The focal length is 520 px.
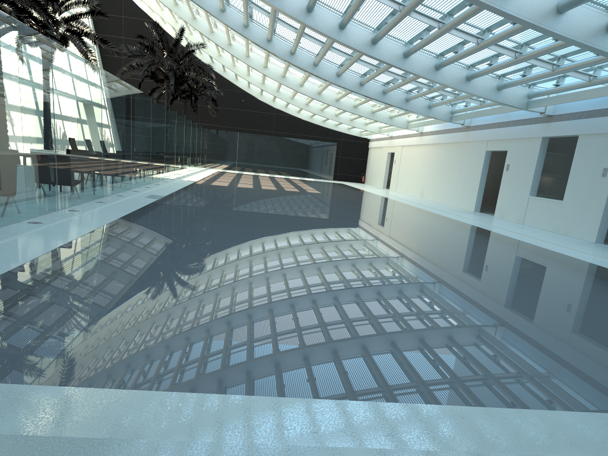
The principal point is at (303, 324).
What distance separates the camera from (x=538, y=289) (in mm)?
6732

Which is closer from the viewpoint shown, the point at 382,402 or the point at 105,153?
the point at 382,402

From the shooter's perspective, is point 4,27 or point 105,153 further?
point 105,153

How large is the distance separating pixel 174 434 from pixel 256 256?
15.7ft

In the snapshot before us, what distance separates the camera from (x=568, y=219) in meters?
14.1

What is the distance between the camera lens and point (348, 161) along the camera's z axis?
128 feet

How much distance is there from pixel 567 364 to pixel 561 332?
95cm

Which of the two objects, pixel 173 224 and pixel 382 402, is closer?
pixel 382 402

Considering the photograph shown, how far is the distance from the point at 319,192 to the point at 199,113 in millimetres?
18742

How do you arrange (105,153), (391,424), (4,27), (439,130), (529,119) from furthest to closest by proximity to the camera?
(439,130) > (529,119) > (105,153) > (4,27) > (391,424)

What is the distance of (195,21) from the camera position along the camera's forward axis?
24093mm

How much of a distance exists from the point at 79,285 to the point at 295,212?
30.0 feet

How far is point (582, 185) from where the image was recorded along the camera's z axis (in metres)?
13.6

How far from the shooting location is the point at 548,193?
17.7 m

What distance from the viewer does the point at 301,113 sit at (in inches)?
1460

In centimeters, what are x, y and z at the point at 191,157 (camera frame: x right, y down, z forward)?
(-607, -902, 2791)

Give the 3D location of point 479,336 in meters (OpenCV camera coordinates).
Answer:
(1.51, 0.11, 4.45)

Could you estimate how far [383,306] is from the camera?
5124mm

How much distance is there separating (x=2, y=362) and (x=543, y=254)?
32.1 ft

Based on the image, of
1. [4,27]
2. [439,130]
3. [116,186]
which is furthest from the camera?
[439,130]

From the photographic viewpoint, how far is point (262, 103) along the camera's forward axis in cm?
3715

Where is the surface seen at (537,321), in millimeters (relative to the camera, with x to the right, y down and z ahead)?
(2323, -28, 5148)

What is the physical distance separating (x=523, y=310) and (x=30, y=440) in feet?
16.0
